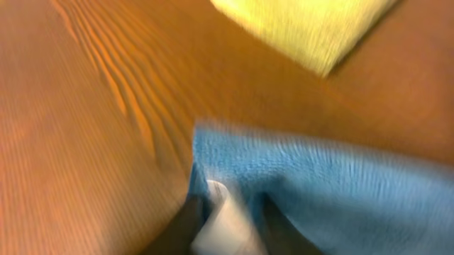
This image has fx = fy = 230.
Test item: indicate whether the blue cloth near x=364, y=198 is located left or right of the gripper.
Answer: right
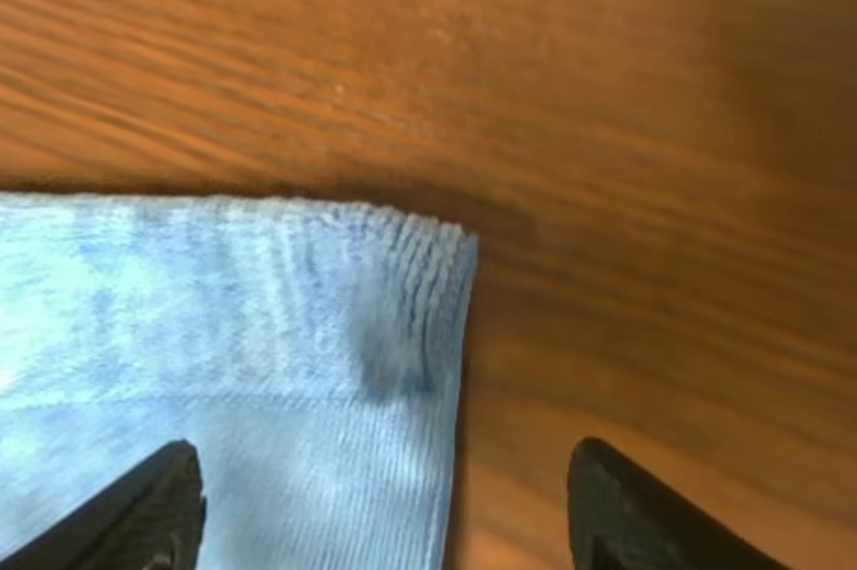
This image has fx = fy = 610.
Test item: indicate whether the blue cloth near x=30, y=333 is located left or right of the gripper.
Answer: left
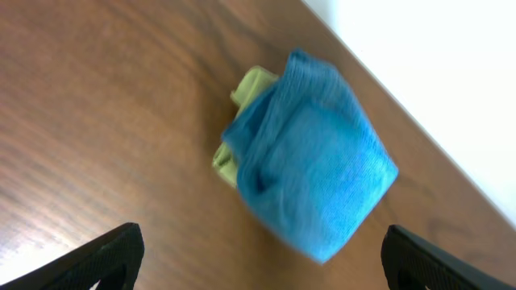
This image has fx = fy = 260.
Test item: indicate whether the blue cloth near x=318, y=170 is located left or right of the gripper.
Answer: right
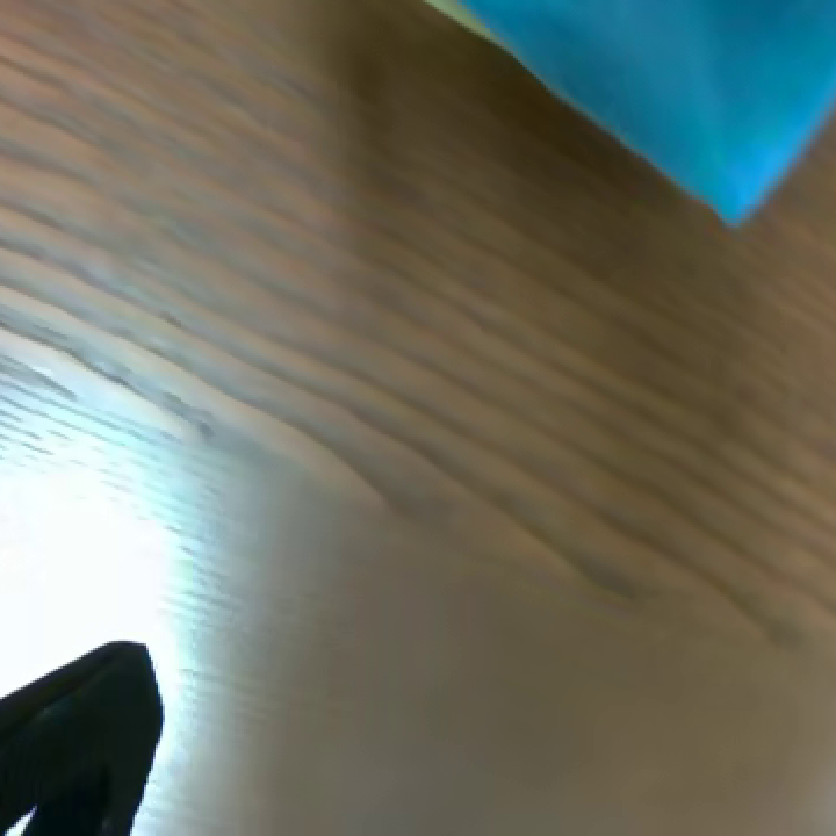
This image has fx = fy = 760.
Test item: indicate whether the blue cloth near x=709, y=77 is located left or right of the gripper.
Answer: right
